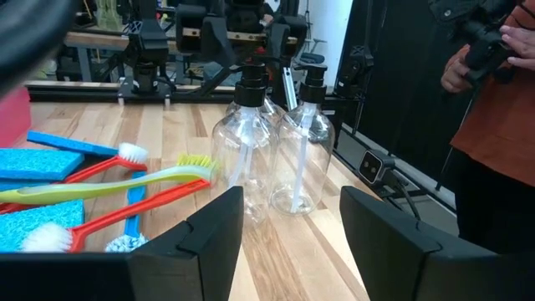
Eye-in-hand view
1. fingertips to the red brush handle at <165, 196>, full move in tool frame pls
left 13.9 cm, down 11.0 cm and forward 20.0 cm
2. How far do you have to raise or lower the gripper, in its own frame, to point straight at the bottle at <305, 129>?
down 2.4 cm
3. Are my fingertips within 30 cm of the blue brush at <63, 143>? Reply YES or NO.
NO
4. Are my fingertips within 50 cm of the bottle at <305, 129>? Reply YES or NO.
YES
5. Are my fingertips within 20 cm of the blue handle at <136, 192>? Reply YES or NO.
NO
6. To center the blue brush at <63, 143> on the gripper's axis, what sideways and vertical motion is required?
left 31.4 cm and down 6.5 cm
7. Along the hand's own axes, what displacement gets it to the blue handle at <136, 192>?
left 18.3 cm, down 11.2 cm and forward 21.4 cm
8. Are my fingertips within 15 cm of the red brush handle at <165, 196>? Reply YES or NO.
NO
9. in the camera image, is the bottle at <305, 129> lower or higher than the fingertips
higher
